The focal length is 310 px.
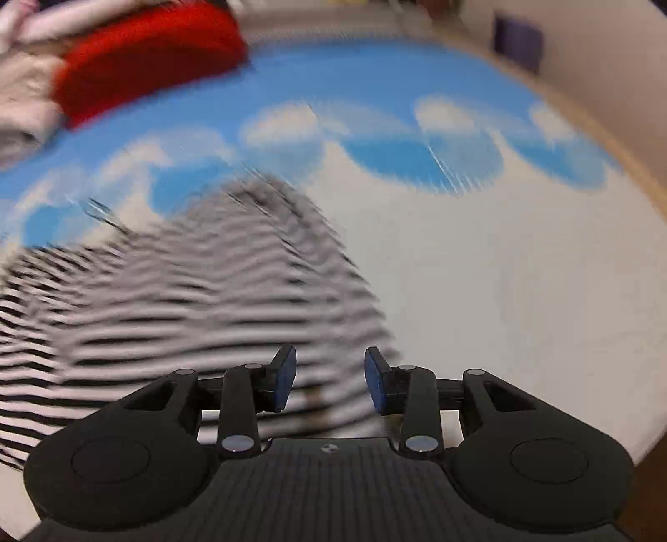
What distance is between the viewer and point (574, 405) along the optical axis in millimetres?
207

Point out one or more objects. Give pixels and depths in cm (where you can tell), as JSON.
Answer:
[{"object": "blue-and-cream patterned bed cover", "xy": [480, 271], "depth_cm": 29.0}, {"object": "black-and-white striped garment", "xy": [200, 292]}]

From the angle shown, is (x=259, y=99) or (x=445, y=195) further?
(x=259, y=99)

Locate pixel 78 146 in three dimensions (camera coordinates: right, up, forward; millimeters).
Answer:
(-637, 341, 538)

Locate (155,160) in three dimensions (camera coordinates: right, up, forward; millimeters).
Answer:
(-302, 208, 447)

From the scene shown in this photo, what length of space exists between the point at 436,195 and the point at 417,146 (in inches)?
4.78

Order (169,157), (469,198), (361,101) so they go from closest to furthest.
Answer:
(469,198) < (169,157) < (361,101)

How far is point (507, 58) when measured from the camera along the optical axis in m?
0.85

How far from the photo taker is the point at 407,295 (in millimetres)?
275

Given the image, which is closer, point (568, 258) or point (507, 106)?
point (568, 258)

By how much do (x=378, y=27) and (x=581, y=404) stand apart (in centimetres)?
143.6

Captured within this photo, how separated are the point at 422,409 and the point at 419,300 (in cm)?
20.9

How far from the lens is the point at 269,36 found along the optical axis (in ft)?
3.17

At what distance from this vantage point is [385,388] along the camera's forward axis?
0.315 ft

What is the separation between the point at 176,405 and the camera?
0.07 metres

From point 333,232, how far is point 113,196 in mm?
369

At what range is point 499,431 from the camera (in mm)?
56

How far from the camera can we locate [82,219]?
14.50 inches
